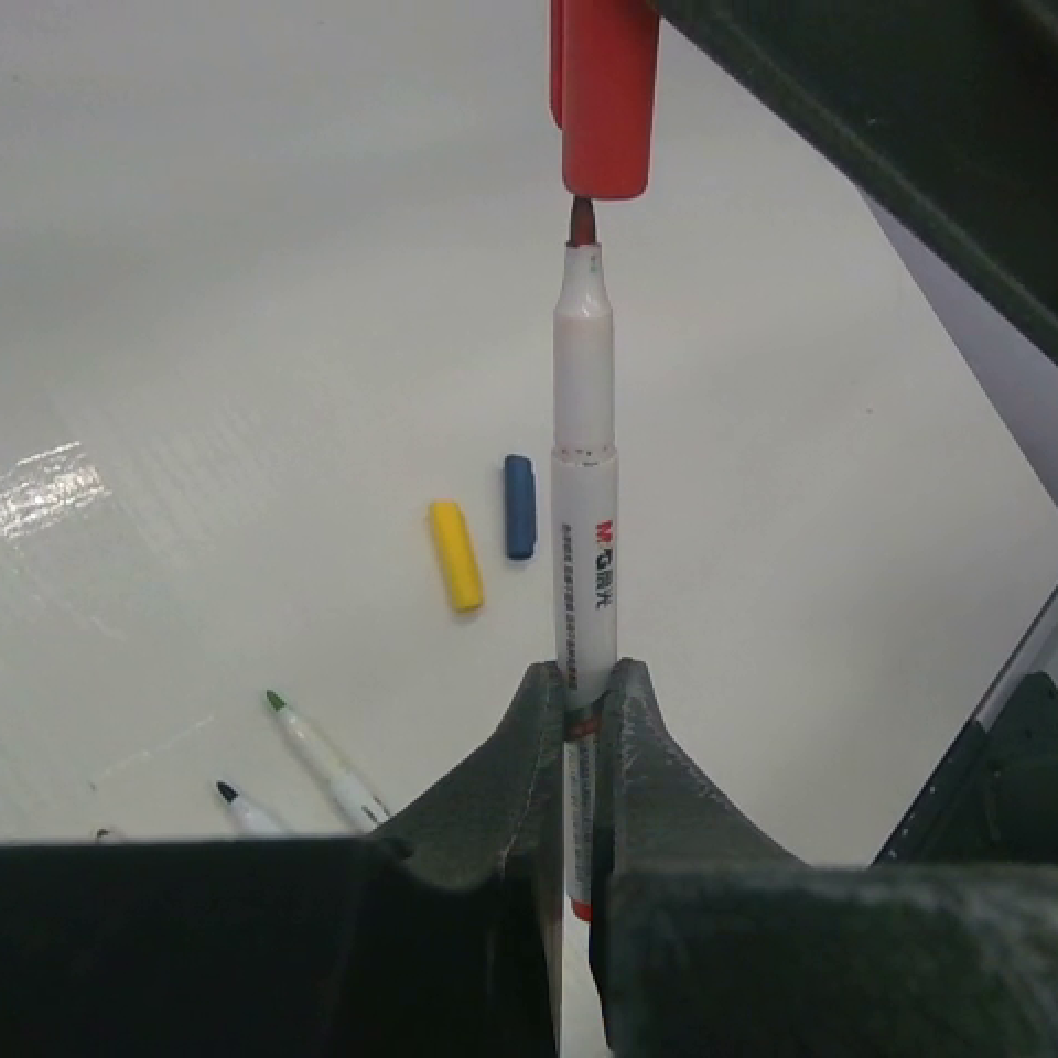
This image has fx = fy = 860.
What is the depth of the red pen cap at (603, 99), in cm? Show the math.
True size ≈ 1.1 cm
Edge pixels: (560, 99), (653, 99)
Size in the image = 653 − 560 = 93 px
Depth = focal length × true size / size in the image = 860 × 1.1 / 93 = 10.2 cm
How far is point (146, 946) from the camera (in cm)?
3.1
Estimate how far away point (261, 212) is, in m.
0.33
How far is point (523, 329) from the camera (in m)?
0.39
